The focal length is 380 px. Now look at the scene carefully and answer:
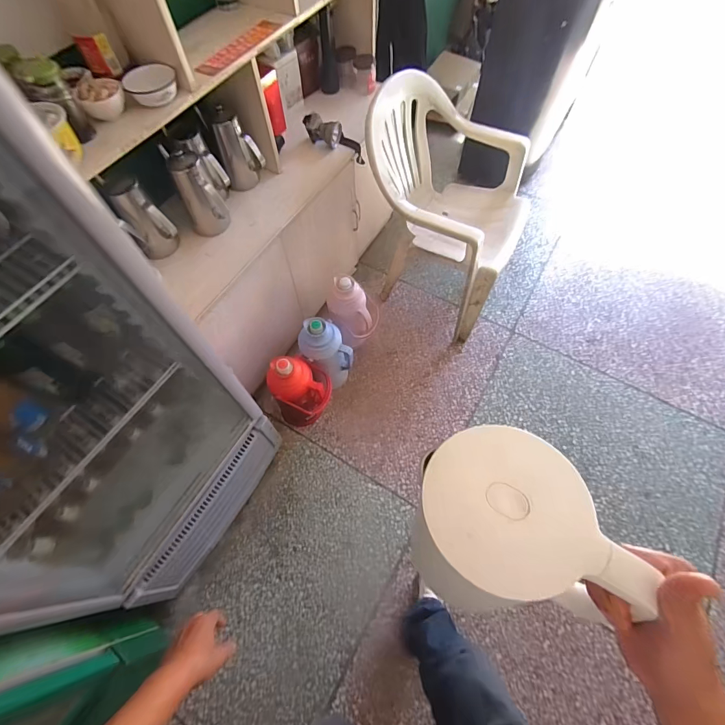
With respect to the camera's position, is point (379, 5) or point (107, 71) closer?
point (107, 71)

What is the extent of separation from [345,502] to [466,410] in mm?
560

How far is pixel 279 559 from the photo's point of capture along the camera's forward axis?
1.240 m

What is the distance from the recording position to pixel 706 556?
1.244 m

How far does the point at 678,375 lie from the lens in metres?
1.513

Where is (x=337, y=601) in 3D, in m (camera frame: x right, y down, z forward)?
(-0.078, 0.733, 1.186)

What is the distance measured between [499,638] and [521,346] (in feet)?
3.314

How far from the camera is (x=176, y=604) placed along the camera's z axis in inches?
46.63

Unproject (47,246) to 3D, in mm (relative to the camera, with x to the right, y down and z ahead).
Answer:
(-478, -177, 558)

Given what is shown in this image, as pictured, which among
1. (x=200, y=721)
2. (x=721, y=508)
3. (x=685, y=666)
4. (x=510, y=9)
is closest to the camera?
(x=685, y=666)

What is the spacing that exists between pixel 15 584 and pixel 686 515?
1.842m

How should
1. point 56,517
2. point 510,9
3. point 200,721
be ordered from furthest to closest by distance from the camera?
1. point 510,9
2. point 200,721
3. point 56,517

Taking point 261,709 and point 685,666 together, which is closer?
point 685,666

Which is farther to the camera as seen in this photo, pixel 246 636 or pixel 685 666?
pixel 246 636

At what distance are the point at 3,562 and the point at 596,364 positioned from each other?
1863mm

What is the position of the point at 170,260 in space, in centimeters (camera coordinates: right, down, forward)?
(-55.3, -29.7, 107.1)

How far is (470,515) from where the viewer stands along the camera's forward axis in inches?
12.71

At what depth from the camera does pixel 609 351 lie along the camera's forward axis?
5.158ft

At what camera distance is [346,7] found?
4.136 ft

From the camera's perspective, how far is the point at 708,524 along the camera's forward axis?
1.282 metres

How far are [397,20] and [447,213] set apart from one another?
958 mm

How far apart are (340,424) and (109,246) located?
1059mm

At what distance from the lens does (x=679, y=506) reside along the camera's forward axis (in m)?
1.304
